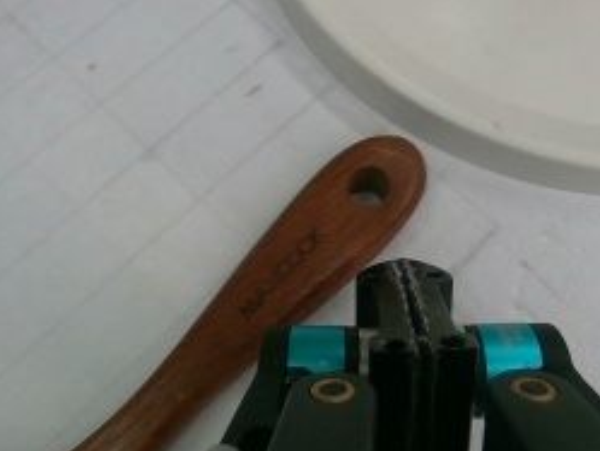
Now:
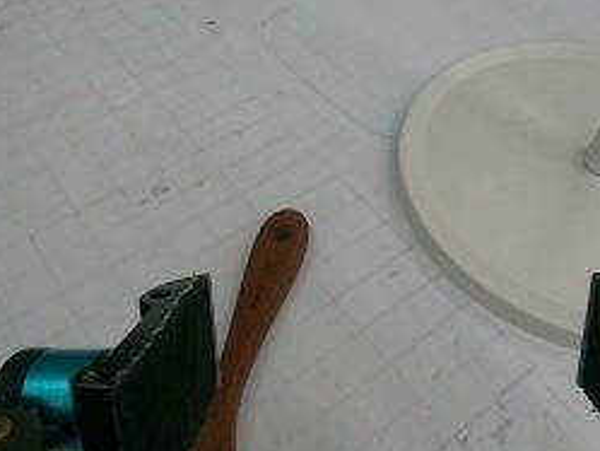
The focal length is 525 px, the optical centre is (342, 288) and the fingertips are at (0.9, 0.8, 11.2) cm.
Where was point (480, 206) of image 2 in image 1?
out of view
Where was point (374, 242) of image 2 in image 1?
[218, 38]
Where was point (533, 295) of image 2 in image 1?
[495, 103]
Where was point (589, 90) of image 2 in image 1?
out of view
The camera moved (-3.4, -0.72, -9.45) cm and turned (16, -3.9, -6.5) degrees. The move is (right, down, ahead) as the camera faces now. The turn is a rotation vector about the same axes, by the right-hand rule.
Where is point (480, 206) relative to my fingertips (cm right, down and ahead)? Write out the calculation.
In image 1: out of view, so can't triangulate
Depth ≈ 24.8 cm
Right of the camera = (x - centre x) × depth / focal length = (480 - 342) × 24.8 / 525 = 6.5 cm
Down from the camera = (y - centre y) × depth / focal length = (206 - 288) × 24.8 / 525 = -3.9 cm
Offset = (right, down, depth) - fingertips = (6.5, -3.9, 24.8) - (0.9, 0.8, 11.2) = (5.6, -4.7, 13.6) cm
Is that point where the fingertips would close? no
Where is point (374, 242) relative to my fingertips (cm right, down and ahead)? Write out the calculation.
In image 1: (218, 38)
Lens distortion: small
Corrected for the turn = (218, 38) rotated by (-16, 3.9, 6.5) degrees = (283, 193)
Disparity in x = 283 - 374 = -91 px
Pixels from centre = 283 - 342 = -59 px
Depth = (focal length × move right - pixels from centre × move ahead) / disparity = (525 × (-3.4) - (-59) × (-9.45)) / (-91) = (-1785 - 557.55) / (-91) = -2342.55 / (-91) = 25.7 cm
Right of the camera = (x - centre x) × depth / focal length = (374 - 342) × 25.7 / 525 = 1.6 cm
Down from the camera = (y - centre y) × depth / focal length = (242 - 288) × 25.7 / 525 = -2.3 cm
Offset = (right, down, depth) - fingertips = (1.6, -2.3, 25.7) - (0.9, 0.8, 11.2) = (0.7, -3.1, 14.5) cm
Is that point where the fingertips would close? no
